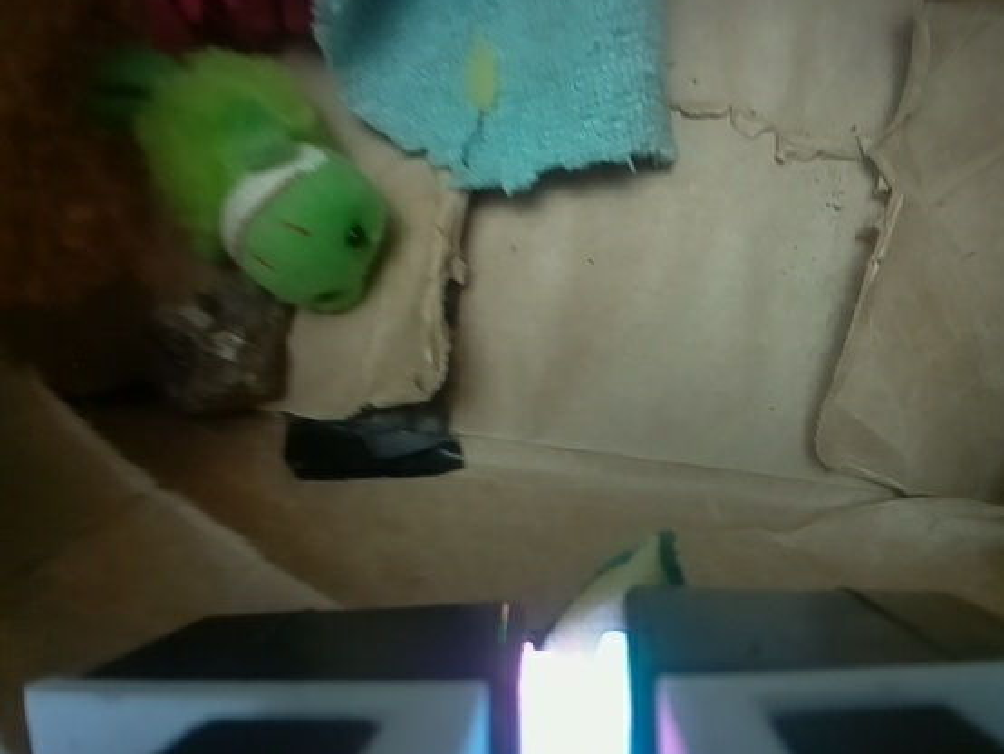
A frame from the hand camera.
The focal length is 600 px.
true length of the fuzzy green frog toy = 6.6 cm.
camera depth of the teal terry cloth = 12.4 cm.
measured distance the teal terry cloth at pixel column 573, row 58 to the fuzzy green frog toy at pixel column 247, row 173 = 7.3 cm.
estimated width of the fuzzy green frog toy = 3.9 cm.
